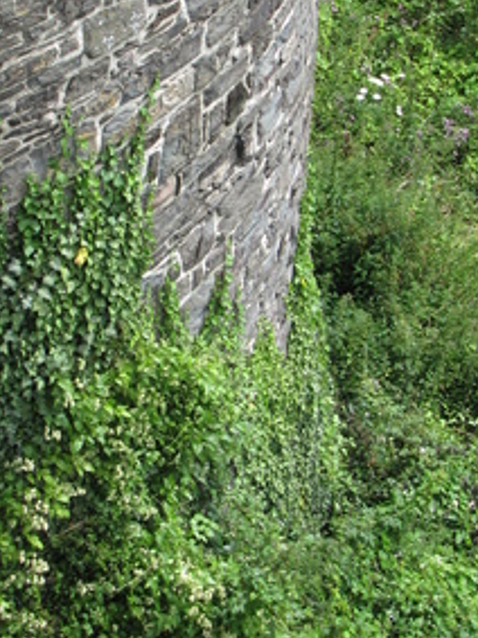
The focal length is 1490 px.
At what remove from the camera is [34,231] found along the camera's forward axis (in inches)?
225

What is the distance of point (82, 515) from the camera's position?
258 inches

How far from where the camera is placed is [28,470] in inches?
245

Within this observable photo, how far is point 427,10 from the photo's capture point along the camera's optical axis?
12.4 metres

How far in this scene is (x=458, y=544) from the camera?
8.37 m

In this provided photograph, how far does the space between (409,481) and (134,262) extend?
10.4 feet

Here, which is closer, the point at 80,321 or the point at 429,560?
the point at 80,321

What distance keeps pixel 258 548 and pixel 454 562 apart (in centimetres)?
150

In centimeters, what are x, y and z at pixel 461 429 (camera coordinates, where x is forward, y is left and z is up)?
(948, -139, -69)

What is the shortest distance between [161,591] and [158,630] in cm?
16

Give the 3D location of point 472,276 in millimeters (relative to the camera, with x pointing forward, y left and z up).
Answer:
(10170, -1579, 293)

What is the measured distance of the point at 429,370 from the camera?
31.6 ft

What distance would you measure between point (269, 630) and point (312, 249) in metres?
3.77

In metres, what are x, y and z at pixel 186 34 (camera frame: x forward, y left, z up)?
(5.99, 0.21, 1.15)

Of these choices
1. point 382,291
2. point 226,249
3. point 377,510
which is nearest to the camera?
point 226,249

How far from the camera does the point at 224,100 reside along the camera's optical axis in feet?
21.4

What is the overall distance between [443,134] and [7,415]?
610cm

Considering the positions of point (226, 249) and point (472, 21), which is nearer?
point (226, 249)

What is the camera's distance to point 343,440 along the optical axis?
29.0 feet

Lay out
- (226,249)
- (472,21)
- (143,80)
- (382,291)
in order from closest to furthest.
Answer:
(143,80) < (226,249) < (382,291) < (472,21)

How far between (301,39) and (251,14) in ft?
3.37

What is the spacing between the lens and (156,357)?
6.45m

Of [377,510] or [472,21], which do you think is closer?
[377,510]
